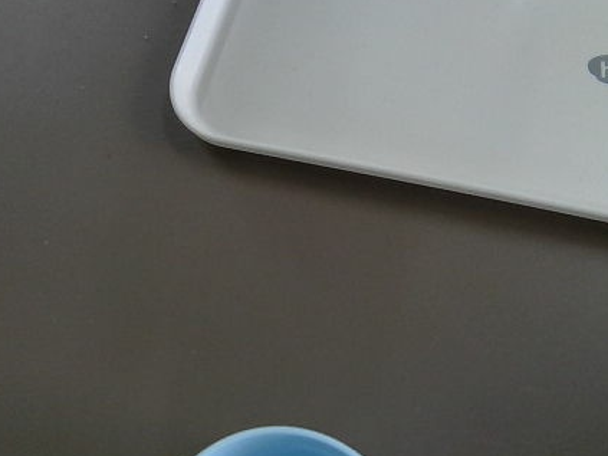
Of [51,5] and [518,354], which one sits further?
[51,5]

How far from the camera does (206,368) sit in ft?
0.917

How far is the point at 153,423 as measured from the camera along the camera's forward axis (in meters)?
0.274

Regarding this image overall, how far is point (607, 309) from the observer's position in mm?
268

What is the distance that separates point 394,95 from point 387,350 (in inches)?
4.73

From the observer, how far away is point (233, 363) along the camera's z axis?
27.9cm

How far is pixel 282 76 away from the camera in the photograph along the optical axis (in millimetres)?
326

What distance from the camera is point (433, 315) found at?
27.6 centimetres

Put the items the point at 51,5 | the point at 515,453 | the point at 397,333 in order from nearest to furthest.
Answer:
the point at 515,453 < the point at 397,333 < the point at 51,5

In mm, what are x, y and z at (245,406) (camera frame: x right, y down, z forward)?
(-24, 73, 272)

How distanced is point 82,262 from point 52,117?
0.270 ft

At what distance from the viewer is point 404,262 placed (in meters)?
0.285

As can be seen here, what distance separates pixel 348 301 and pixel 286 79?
115mm

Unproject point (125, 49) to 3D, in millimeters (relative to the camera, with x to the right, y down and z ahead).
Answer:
(-93, -93, 345)

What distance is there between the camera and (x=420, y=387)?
266mm

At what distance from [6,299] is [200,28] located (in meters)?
0.160

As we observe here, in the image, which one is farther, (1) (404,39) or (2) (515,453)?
(1) (404,39)

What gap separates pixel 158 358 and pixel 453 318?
125 millimetres

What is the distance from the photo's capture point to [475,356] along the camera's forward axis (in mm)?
268

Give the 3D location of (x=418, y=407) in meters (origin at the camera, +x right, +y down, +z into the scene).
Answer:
(0.045, 0.071, 0.264)

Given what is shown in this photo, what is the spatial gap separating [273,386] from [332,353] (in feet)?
0.091

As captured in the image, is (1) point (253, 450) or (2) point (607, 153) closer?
(1) point (253, 450)

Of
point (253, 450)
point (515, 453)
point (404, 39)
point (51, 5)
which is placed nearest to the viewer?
point (253, 450)
